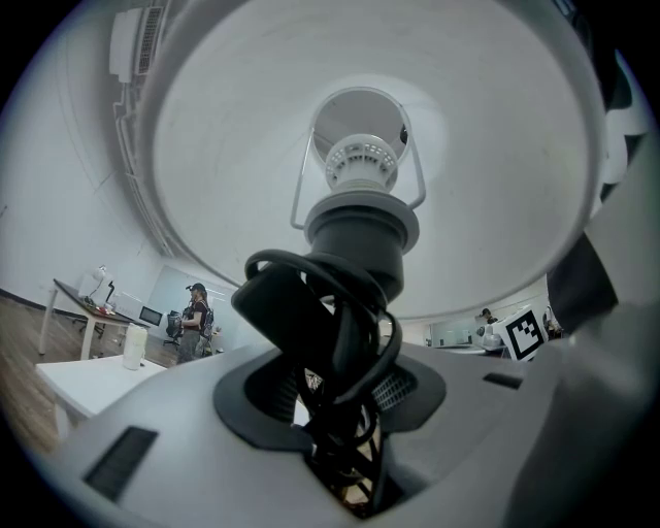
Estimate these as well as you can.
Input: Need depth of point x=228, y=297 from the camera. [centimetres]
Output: 481
